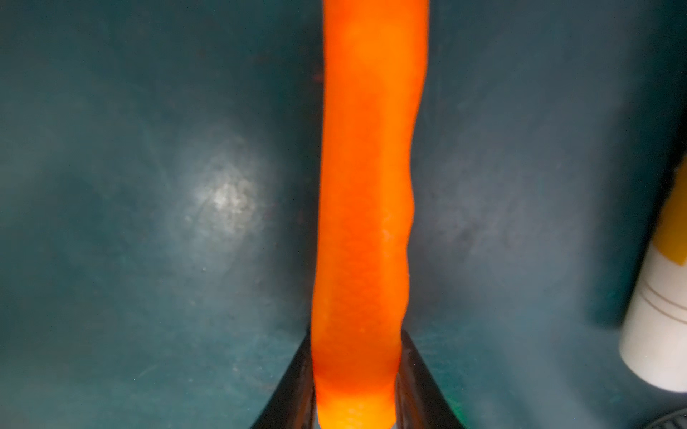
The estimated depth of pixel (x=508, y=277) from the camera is 3 inches.
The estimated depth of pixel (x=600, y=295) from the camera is 4 inches.
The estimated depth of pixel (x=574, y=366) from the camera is 5 inches.
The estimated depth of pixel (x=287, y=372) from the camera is 3 inches.
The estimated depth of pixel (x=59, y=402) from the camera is 4 inches.
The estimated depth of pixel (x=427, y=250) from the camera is 3 inches.
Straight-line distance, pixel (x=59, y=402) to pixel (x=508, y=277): 7 inches.
